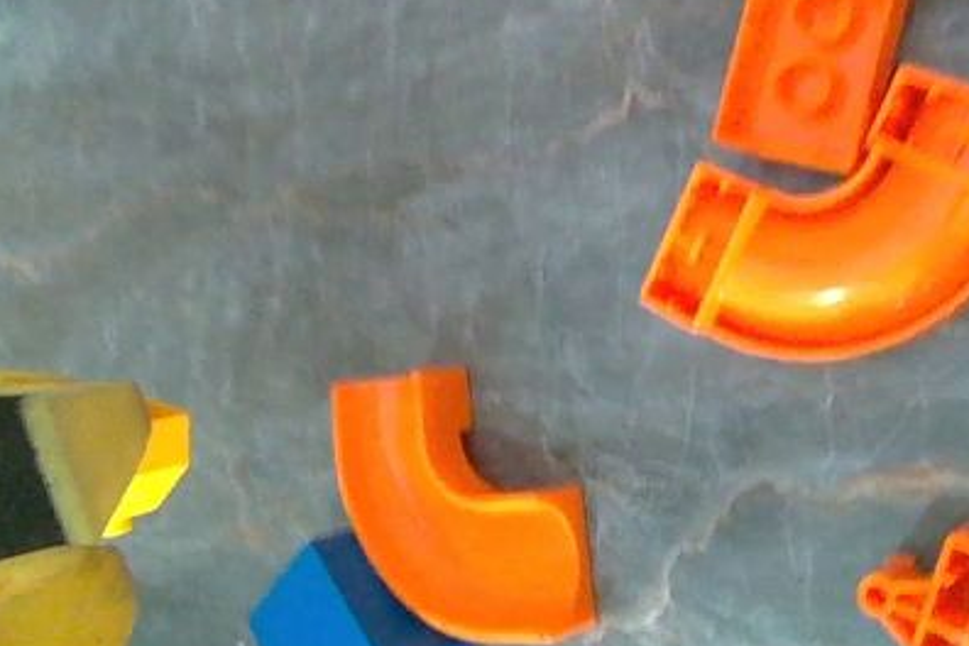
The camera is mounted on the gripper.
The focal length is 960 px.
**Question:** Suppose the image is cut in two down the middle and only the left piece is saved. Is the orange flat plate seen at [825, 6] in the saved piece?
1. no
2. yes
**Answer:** 1

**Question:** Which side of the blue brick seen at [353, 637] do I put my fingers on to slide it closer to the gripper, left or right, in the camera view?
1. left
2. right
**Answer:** 1

